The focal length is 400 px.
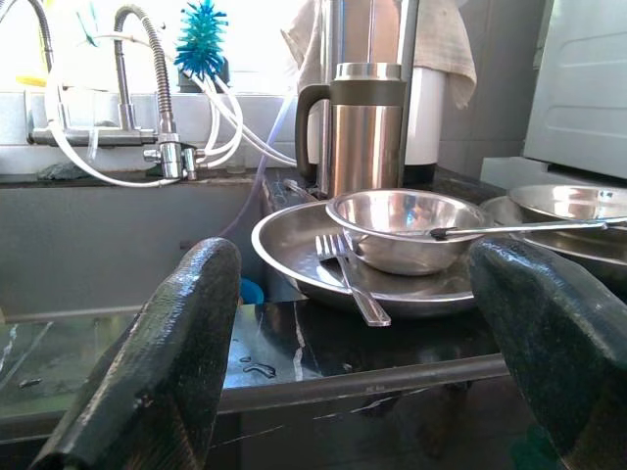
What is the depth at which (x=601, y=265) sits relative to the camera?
0.843 ft

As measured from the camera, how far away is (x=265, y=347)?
0.207 meters

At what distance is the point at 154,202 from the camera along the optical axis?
0.616m

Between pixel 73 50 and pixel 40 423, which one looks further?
pixel 73 50

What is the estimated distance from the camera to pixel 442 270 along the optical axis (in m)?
0.283

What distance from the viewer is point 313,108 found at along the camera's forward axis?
450mm

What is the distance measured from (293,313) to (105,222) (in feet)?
1.607

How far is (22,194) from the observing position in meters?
0.579

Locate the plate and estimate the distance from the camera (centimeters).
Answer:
(295, 258), 30.6 centimeters

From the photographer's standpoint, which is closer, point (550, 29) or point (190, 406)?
point (190, 406)

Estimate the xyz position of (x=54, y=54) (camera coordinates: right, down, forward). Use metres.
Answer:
(-0.360, -0.243, 0.553)

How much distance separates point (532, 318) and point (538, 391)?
1.4 cm

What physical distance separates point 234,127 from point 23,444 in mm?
482

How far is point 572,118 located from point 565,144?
0.034m

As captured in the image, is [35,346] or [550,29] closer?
[35,346]

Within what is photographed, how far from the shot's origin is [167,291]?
0.227 feet

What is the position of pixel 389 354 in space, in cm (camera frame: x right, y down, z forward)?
(4.0, 6.6, 20.3)

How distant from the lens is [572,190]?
0.360m
